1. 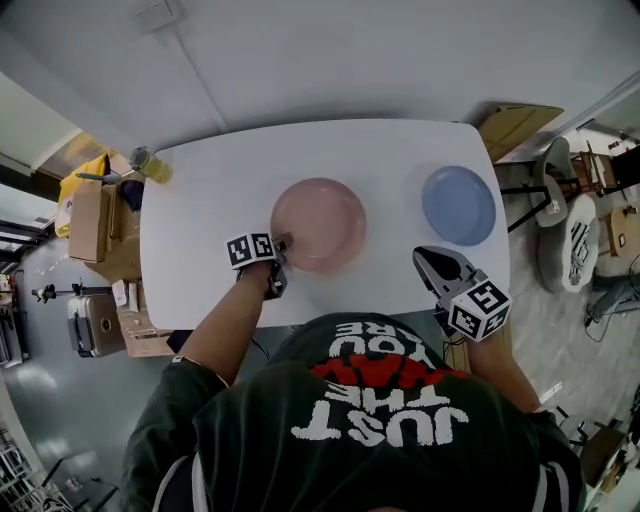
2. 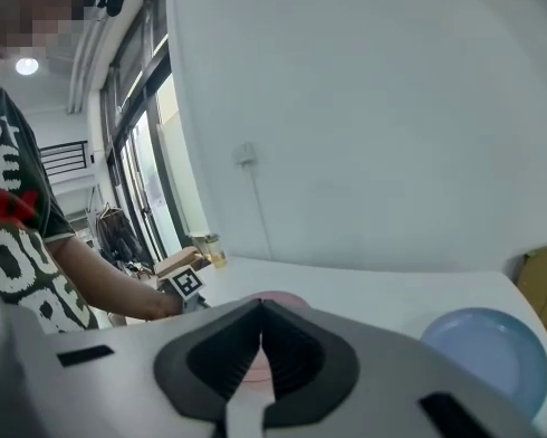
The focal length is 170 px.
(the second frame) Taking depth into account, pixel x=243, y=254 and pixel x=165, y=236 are 1.658 m apart.
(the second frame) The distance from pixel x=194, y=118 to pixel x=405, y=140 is 0.949 m.
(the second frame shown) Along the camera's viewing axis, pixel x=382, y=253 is 0.556 m out.
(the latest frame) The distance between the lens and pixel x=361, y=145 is 0.493 m.
